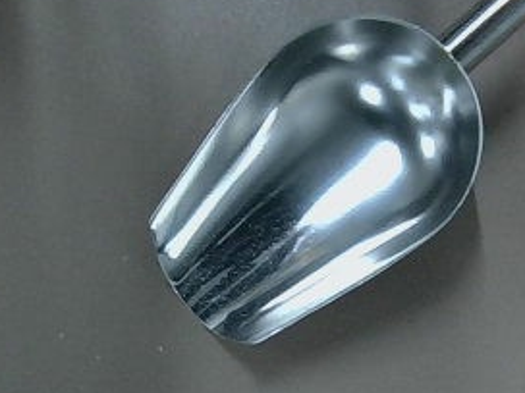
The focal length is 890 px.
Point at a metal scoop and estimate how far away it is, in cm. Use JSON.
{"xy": [323, 216], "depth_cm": 35.7}
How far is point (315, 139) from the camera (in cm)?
35.8
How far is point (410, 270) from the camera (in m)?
0.382
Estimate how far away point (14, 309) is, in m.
0.389
